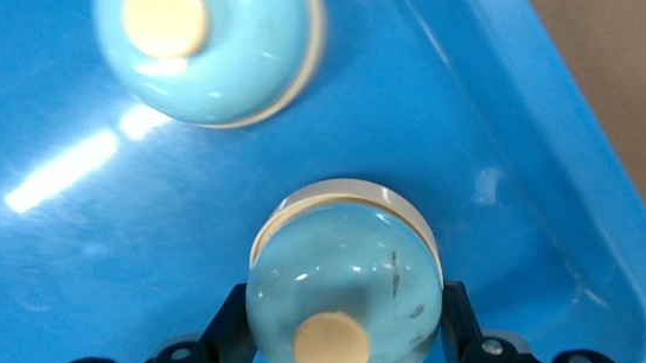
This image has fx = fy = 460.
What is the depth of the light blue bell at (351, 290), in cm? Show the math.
Physical span ≈ 5.5 cm
Edge pixels: (247, 281), (441, 298)
Span in pixels = √((441 - 247)² + (298 - 281)²) = 195 px
Distance from the camera = focal length × physical span / span in pixels = 460 × 5.5 / 195 = 13.0 cm
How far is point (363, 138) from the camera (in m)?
0.15
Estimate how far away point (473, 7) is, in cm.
11.8
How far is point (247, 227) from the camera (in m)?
0.16
